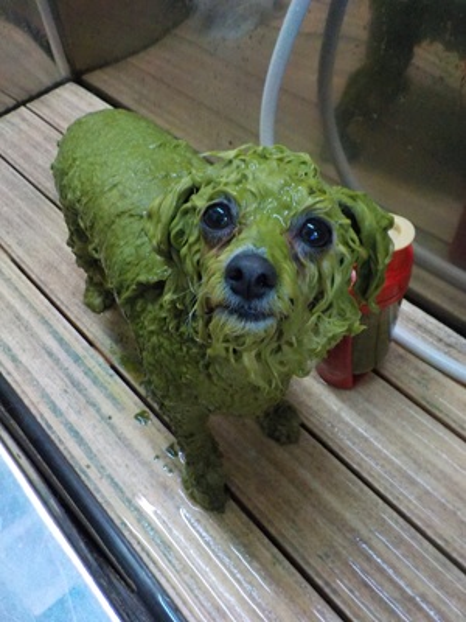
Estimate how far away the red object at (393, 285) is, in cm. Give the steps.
Edge pixels: (413, 245), (324, 380)
Real size ≈ 17.9 cm
Size in pixels = √((413 - 324)² + (380 - 245)²) = 162 px
Focal length ≈ 540 px
Distance = focal length · real size / size in pixels = 540 · 17.9 / 162 = 59.7 cm
